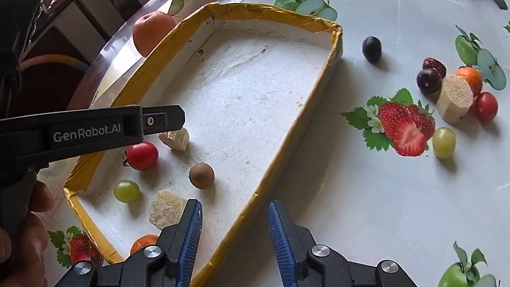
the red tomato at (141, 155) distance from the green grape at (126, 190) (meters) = 0.04
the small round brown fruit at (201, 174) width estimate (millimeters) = 21
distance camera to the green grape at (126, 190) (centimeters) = 21
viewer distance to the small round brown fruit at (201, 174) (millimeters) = 192
